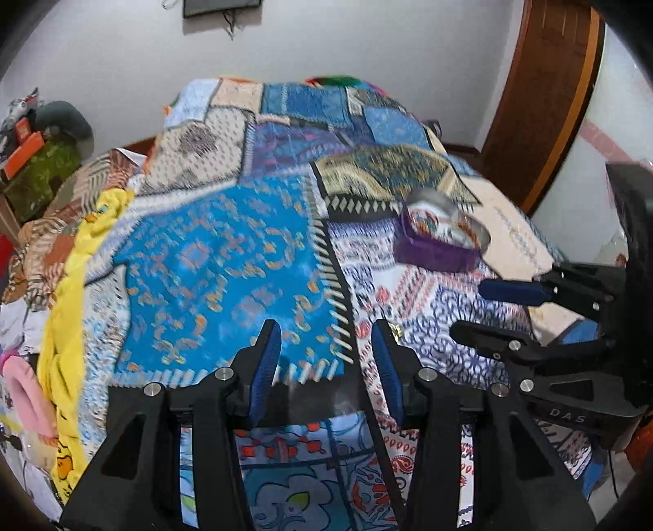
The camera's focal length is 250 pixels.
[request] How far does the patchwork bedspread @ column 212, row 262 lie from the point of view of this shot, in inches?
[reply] 7.9 in
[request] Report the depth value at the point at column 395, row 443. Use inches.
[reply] 5.1 in
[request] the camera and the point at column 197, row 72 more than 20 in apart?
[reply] yes
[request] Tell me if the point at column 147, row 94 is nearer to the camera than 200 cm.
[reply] yes
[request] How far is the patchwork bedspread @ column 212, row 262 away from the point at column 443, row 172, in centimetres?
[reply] 34.7 cm
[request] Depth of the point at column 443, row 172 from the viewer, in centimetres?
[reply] 34.7 cm
